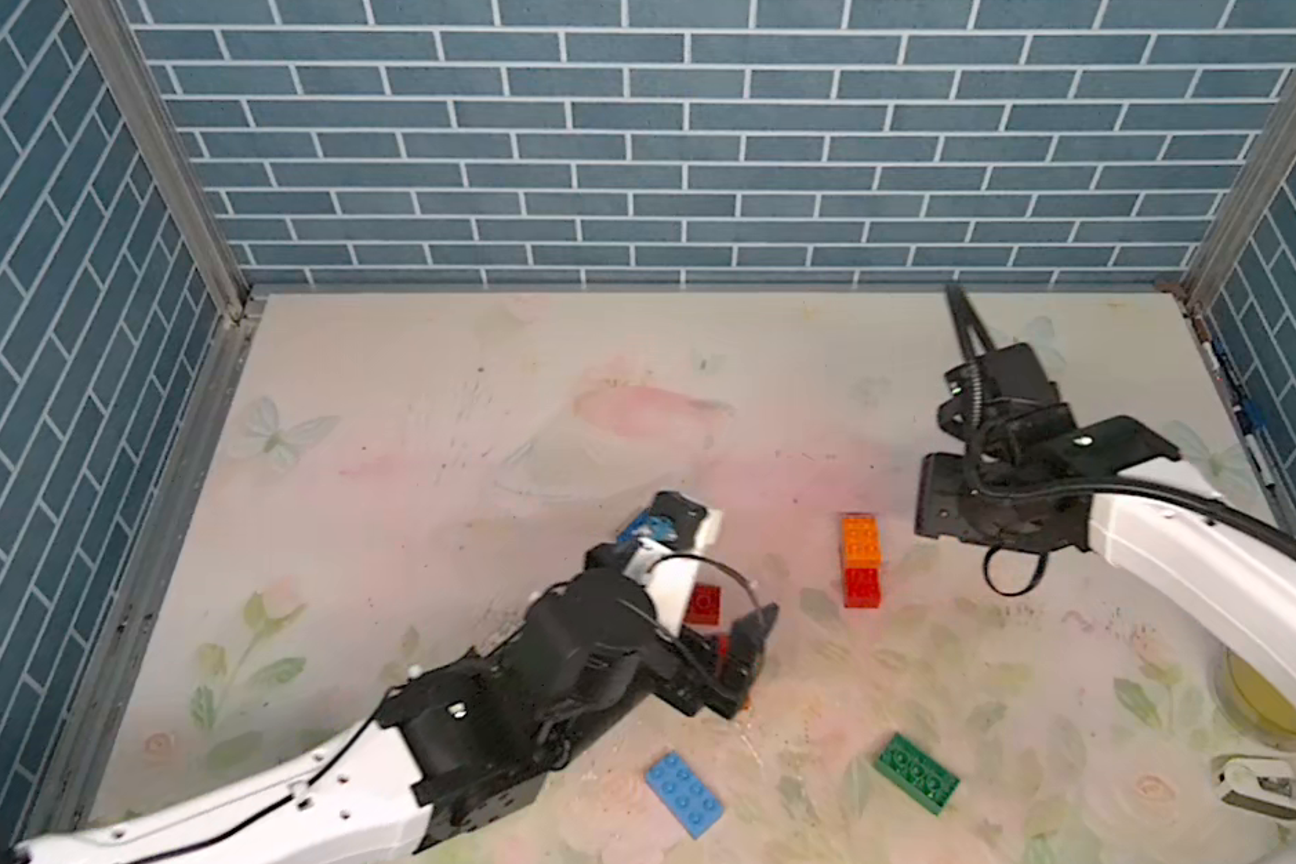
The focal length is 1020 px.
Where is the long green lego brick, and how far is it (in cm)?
(933, 786), 85.1 cm
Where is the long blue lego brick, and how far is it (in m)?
(671, 777), 0.853 m
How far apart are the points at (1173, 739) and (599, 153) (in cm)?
80.0
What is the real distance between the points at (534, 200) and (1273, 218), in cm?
83.5
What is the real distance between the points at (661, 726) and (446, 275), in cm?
63.2
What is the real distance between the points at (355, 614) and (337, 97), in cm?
52.7
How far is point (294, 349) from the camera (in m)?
1.187
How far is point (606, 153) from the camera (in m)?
1.114
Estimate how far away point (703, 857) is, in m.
0.824
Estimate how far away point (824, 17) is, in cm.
99.3
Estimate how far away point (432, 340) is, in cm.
119.7
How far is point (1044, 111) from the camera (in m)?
1.075
